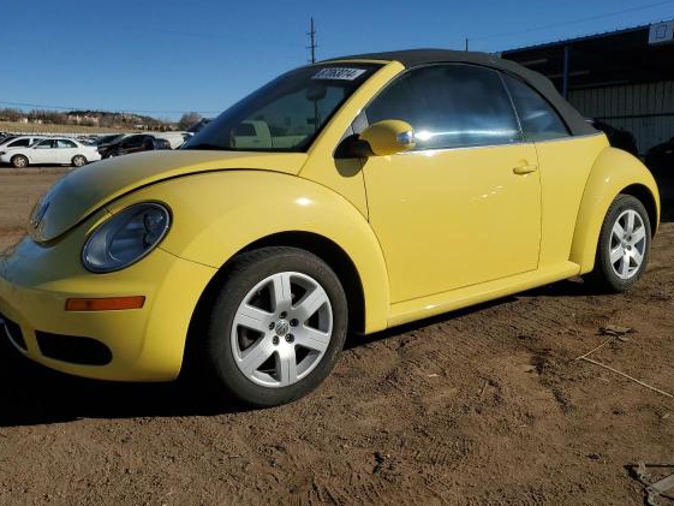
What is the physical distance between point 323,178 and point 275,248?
1.37ft

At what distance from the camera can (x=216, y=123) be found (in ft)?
11.9

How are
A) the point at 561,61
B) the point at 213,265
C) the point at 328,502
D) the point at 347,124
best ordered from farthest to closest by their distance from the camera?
the point at 561,61 > the point at 347,124 > the point at 213,265 > the point at 328,502

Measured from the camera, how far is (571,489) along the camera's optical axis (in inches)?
80.8

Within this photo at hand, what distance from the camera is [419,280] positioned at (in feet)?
10.2

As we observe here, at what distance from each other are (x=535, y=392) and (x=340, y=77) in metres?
1.85

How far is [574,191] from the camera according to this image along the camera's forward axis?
382cm

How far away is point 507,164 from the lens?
3.44 m

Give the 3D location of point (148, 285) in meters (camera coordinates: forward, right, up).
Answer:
(2.36, -0.71, -0.12)

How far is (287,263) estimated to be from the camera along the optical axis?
2.62 m

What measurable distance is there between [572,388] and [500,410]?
425 millimetres

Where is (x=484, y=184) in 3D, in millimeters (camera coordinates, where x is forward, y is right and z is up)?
(3307, 793, 368)

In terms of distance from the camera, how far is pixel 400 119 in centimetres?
314

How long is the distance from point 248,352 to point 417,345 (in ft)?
3.85

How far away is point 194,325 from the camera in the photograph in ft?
8.36

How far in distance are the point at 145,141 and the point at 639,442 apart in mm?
32729

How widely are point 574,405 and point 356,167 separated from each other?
1426 millimetres

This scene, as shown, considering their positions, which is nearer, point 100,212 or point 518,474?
point 518,474

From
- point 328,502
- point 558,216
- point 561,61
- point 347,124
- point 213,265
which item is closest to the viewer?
point 328,502

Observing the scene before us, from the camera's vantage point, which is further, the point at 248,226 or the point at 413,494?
the point at 248,226

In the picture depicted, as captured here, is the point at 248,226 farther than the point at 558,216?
No

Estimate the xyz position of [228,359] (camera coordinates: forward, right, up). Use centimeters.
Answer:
(251, -43, -43)

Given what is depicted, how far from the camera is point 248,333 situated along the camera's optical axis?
2.61 metres
